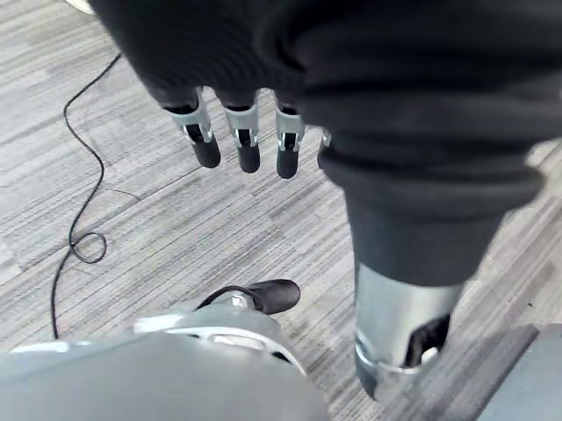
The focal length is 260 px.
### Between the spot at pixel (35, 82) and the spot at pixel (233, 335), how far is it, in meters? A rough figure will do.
0.82 meters

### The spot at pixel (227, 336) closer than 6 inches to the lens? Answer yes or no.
no

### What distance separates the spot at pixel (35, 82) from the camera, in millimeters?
635 millimeters

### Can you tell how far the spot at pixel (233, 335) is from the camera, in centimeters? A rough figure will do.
22 centimeters

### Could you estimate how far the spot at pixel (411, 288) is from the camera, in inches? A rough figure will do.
3 inches

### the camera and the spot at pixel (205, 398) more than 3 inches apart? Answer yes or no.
yes

